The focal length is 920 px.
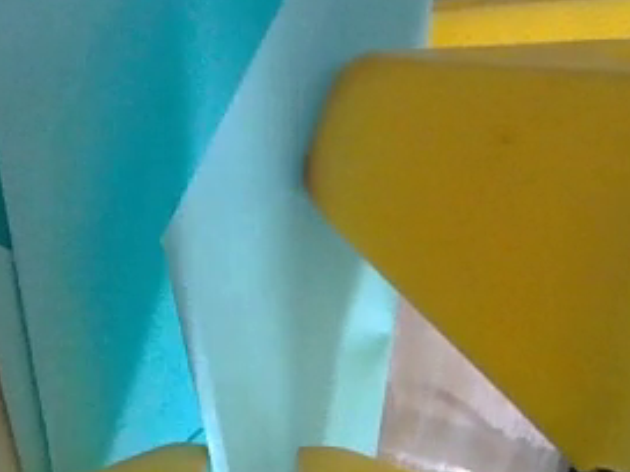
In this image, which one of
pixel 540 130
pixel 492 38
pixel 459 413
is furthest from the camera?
pixel 459 413

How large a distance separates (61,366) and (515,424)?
221 mm

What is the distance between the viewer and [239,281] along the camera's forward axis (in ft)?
0.32

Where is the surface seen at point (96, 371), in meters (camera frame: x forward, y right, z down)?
(0.092, -0.022, 0.013)

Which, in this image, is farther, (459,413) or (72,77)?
(459,413)

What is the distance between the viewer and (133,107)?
8.6 cm

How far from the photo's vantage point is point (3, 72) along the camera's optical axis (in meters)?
0.07

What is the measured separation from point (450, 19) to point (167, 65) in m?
0.05

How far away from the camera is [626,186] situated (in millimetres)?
71

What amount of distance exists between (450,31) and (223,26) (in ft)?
0.13

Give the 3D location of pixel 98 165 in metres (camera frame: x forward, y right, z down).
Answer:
(0.085, -0.020, -0.007)

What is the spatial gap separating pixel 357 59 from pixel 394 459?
115 millimetres

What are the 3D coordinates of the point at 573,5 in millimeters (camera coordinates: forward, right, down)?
(127, 36, -32)

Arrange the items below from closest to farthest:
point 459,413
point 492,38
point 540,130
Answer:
1. point 540,130
2. point 492,38
3. point 459,413

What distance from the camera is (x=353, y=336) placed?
112mm

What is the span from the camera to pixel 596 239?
0.07 meters

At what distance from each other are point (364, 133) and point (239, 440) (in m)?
0.04

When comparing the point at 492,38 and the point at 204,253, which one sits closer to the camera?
the point at 204,253

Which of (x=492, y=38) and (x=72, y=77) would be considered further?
(x=492, y=38)

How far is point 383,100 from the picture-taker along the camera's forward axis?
0.278ft

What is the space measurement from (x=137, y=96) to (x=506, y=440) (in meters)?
0.22

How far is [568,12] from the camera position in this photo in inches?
4.96

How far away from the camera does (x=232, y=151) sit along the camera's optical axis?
92 millimetres
